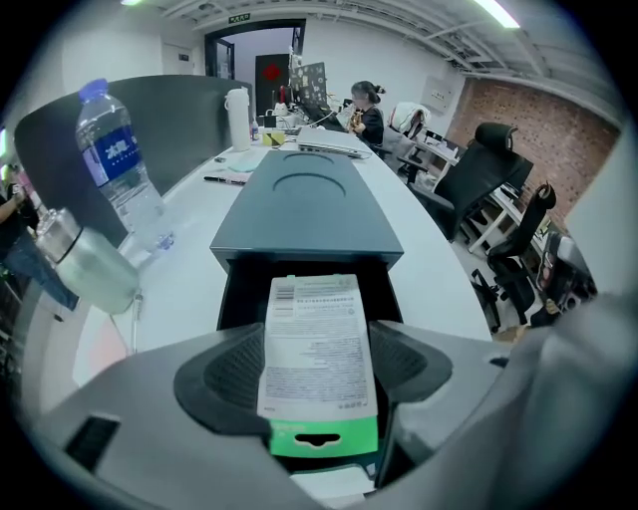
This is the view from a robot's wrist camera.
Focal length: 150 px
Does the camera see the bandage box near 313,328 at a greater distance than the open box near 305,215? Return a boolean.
False

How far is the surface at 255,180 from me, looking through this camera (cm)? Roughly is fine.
Roughly 16 cm

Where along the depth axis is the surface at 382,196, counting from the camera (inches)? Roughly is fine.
Roughly 12 in

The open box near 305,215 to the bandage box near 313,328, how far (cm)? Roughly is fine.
Roughly 9 cm

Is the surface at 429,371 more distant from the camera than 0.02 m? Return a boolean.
True

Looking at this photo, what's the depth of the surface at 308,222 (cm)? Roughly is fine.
Roughly 12 cm

